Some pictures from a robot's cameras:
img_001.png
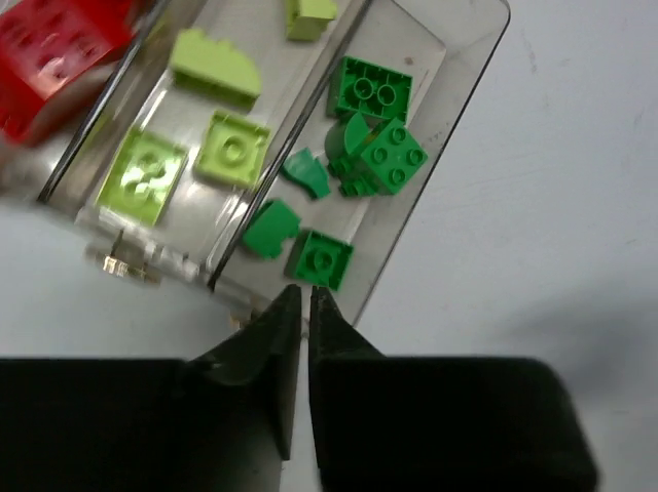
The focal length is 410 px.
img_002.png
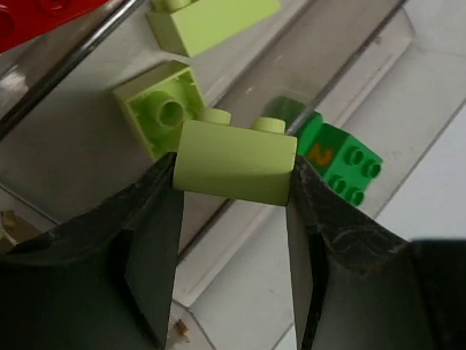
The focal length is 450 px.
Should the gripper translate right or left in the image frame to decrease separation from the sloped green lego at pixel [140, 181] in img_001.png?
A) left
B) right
A) left
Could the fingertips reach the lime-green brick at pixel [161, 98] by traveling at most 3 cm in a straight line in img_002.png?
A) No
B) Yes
A) No
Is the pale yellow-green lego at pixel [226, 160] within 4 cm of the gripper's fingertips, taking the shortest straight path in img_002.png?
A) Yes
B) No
A) Yes
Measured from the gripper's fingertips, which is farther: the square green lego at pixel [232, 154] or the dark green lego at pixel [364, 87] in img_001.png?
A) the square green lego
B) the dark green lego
B) the dark green lego
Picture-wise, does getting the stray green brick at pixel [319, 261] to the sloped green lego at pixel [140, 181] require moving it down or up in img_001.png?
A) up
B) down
A) up
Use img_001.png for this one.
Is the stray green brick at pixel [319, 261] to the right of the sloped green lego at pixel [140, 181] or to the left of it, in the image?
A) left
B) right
B) right
